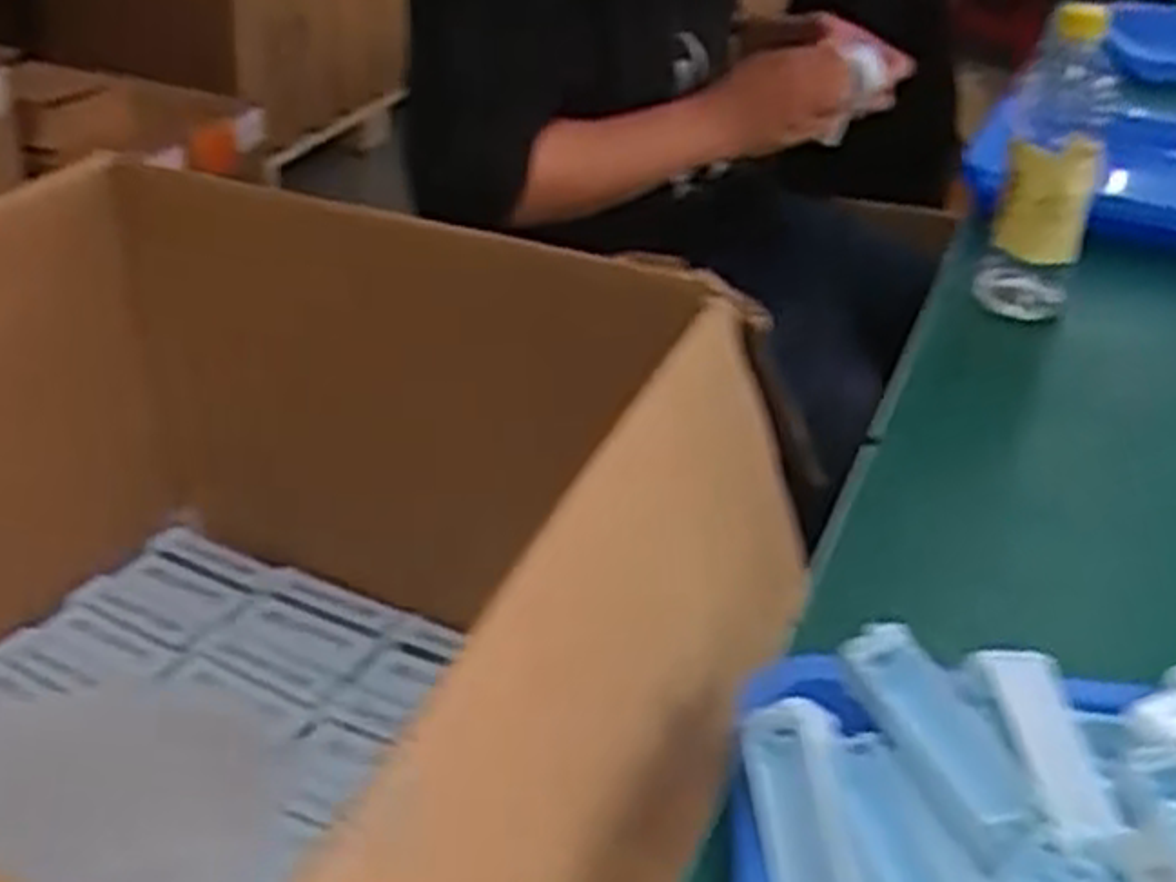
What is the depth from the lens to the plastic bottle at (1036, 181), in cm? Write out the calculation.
Opposite edges: (1085, 1), (1020, 322)
Real size across the line of sight ~ 23.2 cm
Apparent size = sqrt((1085 - 1020)**2 + (322 - 1)**2) = 328 px
Focal length ~ 1330 px
Depth = focal length * real size / apparent size = 1330 * 23.2 / 328 = 94.1 cm
